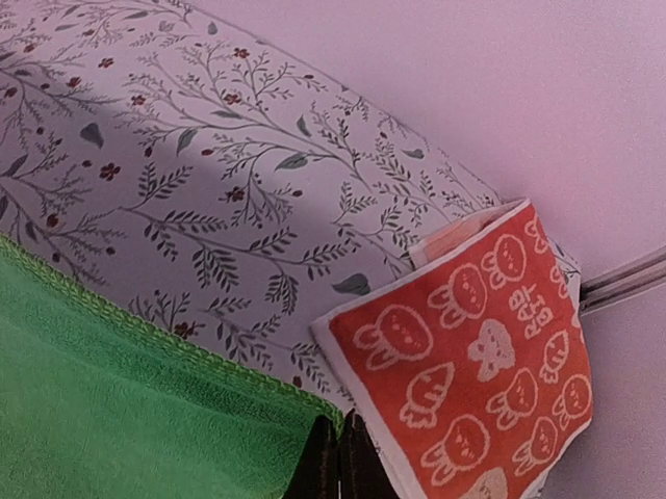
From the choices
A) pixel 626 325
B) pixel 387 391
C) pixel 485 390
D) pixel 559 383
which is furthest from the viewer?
pixel 626 325

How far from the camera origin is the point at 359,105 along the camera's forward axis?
358 mm

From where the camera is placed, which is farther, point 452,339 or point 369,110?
point 369,110

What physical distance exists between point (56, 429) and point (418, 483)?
0.24 metres

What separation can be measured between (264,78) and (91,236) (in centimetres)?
22.6

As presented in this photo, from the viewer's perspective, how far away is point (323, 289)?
26.4 centimetres

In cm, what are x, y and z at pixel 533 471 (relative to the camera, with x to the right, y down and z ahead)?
(19.0, 21.4, 25.4)

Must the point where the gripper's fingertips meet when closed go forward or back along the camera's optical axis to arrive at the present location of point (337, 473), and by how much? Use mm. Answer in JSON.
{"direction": "back", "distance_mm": 25}

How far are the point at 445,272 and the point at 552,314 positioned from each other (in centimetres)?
14.5

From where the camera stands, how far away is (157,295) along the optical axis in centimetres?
22.1

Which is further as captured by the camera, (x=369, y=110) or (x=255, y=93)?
(x=369, y=110)

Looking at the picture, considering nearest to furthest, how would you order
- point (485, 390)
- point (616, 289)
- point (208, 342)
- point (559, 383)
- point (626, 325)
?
point (208, 342)
point (485, 390)
point (559, 383)
point (626, 325)
point (616, 289)

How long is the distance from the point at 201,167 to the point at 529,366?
34.4cm

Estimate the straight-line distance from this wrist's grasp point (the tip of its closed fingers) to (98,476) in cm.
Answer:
13.6

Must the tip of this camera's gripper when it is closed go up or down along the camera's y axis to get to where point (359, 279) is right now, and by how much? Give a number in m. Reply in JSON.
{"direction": "up", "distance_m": 0.027}

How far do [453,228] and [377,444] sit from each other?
0.21 metres

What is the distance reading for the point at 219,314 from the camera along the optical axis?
23.1 centimetres

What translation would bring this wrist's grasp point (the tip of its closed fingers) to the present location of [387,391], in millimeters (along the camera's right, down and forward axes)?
(38, 54, 152)

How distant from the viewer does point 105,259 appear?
0.22 m

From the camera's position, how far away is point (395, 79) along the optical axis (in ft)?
1.09

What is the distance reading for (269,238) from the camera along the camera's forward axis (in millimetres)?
266

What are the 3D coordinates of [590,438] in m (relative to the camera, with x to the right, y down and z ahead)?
(0.288, 0.215, 0.285)

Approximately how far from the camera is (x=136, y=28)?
11.98 inches

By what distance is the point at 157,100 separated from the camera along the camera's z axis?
10.98 inches

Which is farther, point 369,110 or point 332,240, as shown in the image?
point 369,110

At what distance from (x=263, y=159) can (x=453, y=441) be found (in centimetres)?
28.2

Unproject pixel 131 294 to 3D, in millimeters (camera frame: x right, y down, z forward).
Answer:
(-139, 33, 214)
